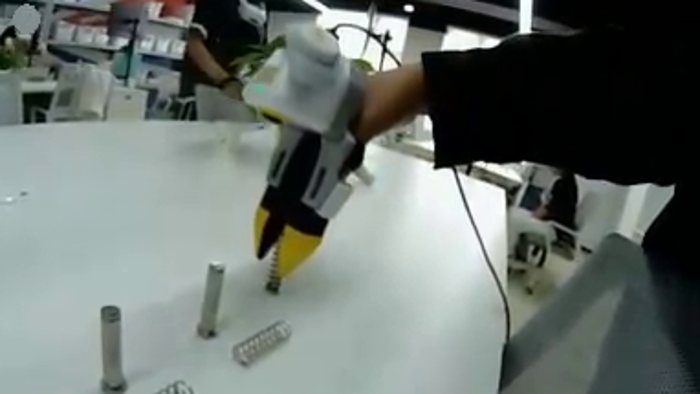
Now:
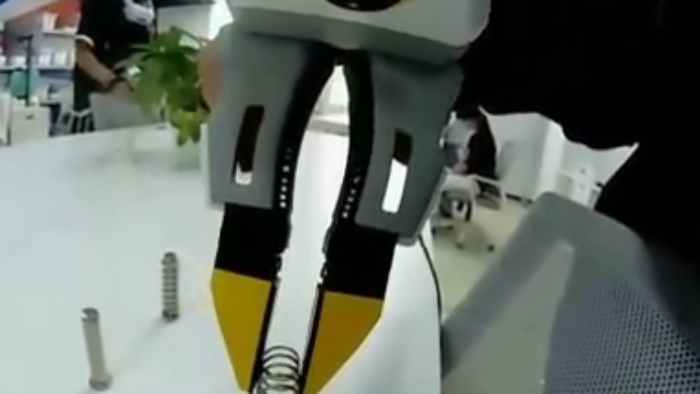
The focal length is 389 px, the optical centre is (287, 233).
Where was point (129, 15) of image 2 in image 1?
[242, 14]
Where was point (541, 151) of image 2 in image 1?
[622, 205]
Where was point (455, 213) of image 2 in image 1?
[529, 258]
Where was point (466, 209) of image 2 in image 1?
[540, 255]
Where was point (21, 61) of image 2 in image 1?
[123, 43]
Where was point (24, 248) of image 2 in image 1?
[135, 211]
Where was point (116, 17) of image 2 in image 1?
[229, 14]
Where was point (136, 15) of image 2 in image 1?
[249, 15]
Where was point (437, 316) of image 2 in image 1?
[502, 333]
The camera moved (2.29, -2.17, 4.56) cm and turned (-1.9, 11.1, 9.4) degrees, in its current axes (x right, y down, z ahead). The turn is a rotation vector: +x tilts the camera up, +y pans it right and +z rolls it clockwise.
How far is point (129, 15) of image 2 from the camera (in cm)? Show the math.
In image 1: (242, 14)
Lens distortion: too large to triangulate
Estimated depth ≈ 108.8 cm
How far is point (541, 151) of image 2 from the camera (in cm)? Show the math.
In image 1: (622, 205)
Lens distortion: too large to triangulate
Estimated depth ≈ 385.3 cm
